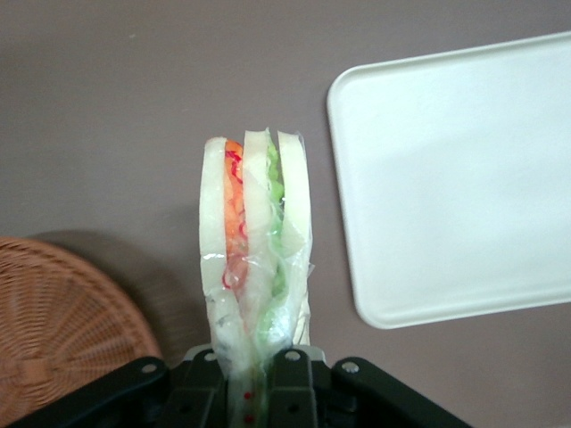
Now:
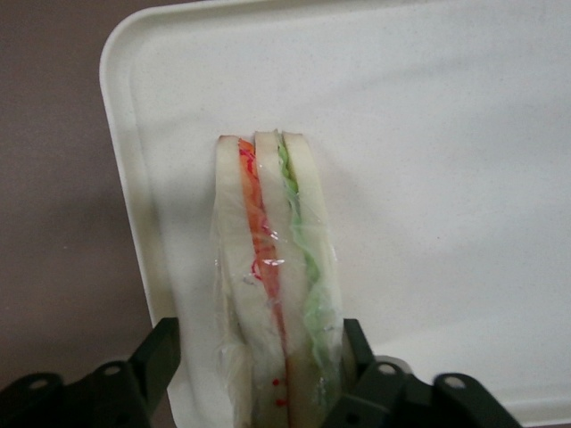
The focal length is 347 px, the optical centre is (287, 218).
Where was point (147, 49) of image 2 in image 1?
[349, 84]
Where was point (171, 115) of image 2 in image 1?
[359, 119]
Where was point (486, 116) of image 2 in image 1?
[532, 113]
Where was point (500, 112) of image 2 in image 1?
[540, 110]
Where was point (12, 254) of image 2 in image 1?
hidden
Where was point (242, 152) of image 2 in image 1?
moved
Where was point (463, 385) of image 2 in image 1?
on the gripper
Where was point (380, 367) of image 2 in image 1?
on the gripper
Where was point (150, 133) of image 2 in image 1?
[347, 129]
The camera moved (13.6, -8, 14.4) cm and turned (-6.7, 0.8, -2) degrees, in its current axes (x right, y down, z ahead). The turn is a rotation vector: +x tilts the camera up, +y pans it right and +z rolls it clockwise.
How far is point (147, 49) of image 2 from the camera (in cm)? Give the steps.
In image 1: (349, 84)
Lens distortion: small
With the camera's turn undone = (349, 84) rotated by (6.7, -0.8, 2) degrees = (353, 38)
Shift in x = 353 - 147 = 206 px
Pixels from centre = 353 - 287 = 66 px
Depth = (focal length * move right - pixels from centre * move ahead) / shift = (347 * 13.6 - 66 * 14.4) / 206 = (4719.2 - 950.4) / 206 = 3768.8 / 206 = 18.3 cm
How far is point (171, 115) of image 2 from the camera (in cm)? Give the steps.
In image 1: (359, 119)
Lens distortion: small
With the camera's turn undone = (359, 119) rotated by (6.7, -0.8, 2) degrees = (361, 76)
Shift in x = 361 - 171 = 190 px
Pixels from centre = 361 - 287 = 74 px
Depth = (focal length * move right - pixels from centre * move ahead) / shift = (347 * 13.6 - 74 * 14.4) / 190 = (4719.2 - 1065.6) / 190 = 3653.6 / 190 = 19.2 cm
